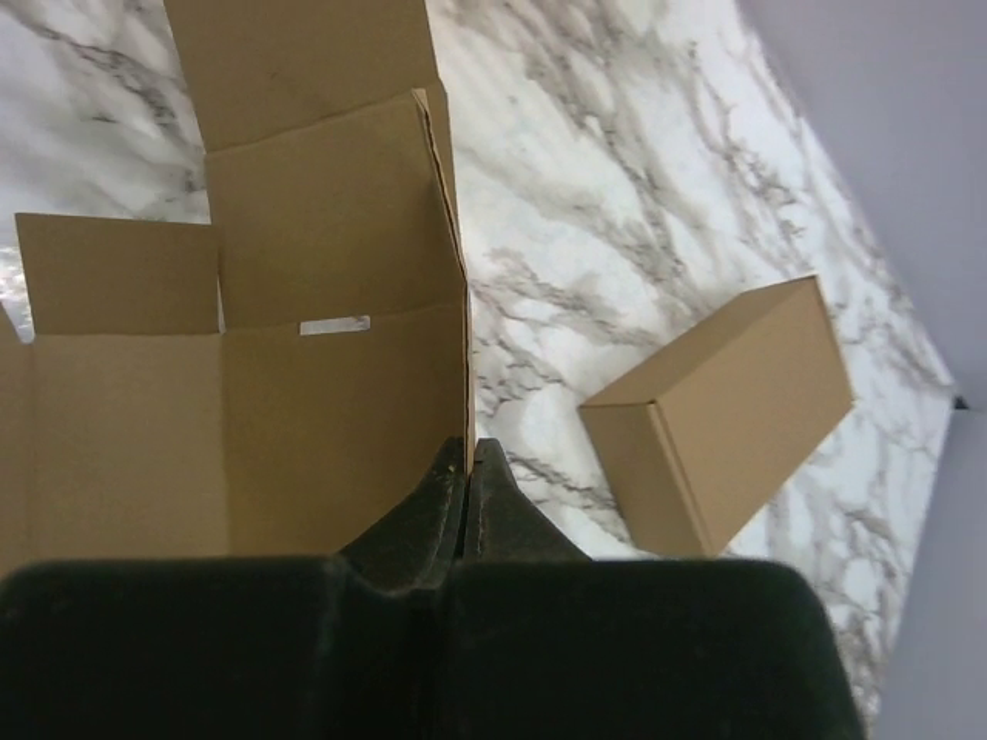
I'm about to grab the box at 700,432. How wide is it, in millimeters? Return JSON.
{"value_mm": 102}

